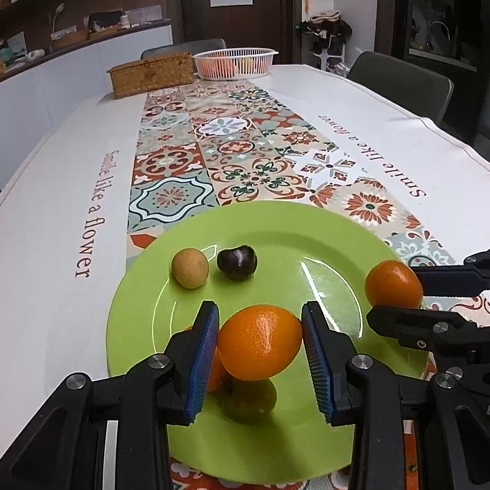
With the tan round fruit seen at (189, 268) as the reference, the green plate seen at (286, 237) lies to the right in the picture.
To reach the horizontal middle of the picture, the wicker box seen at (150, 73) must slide right.
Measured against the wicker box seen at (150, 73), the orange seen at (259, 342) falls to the right in the image.
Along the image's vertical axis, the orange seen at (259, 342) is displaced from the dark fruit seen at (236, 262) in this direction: down.
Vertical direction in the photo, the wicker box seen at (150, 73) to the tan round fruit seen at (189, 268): down.
